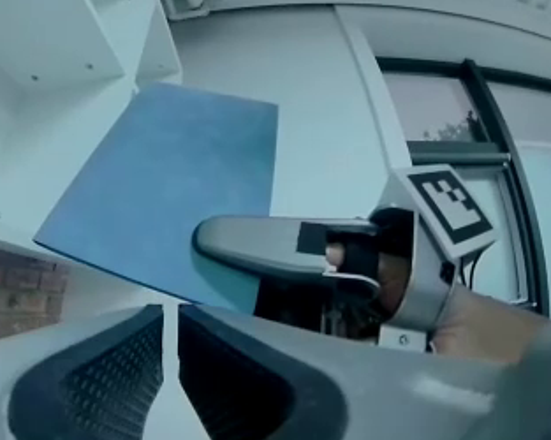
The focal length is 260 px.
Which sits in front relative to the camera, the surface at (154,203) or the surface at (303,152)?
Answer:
The surface at (154,203), by the look of it.
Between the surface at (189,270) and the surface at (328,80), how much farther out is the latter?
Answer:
I'd say 101.3 cm.
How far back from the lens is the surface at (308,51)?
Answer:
I'd say 121.8 cm.
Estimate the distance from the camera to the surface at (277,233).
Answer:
Maybe 15.3 cm.
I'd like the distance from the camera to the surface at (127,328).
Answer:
Somewhere near 8.3 cm.
